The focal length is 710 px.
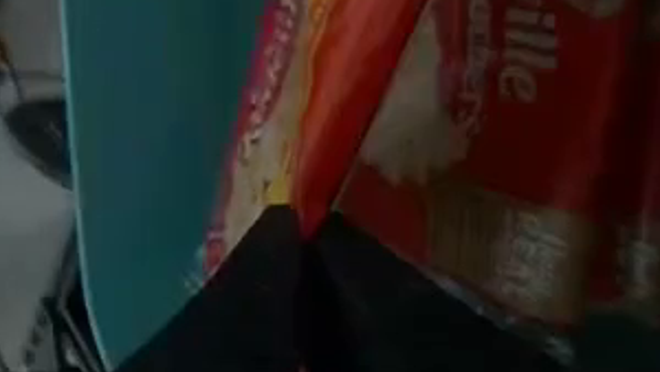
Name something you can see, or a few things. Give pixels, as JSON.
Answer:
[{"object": "popcorn bag", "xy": [500, 47]}]

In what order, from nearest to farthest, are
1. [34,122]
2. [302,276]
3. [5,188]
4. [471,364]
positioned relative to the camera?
[471,364], [302,276], [34,122], [5,188]

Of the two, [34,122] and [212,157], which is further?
[34,122]

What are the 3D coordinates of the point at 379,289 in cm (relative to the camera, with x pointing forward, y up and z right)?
(7.9, -1.1, 0.5)

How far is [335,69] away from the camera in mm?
103

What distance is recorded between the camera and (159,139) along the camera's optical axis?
0.239 m

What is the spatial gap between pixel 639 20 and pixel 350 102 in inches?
3.56

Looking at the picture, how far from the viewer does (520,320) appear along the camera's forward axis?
0.166 m

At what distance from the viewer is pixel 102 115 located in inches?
9.18

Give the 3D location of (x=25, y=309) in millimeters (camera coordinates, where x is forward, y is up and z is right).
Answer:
(2401, -429, -1056)

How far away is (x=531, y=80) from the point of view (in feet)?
0.538

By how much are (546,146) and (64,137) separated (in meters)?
0.319

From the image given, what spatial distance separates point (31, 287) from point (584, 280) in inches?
96.18

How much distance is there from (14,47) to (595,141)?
2348mm

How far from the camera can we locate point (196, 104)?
24.2 cm

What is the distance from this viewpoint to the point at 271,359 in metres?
0.063

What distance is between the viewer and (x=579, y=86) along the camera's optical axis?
0.163 meters

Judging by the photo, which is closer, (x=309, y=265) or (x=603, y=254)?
(x=309, y=265)
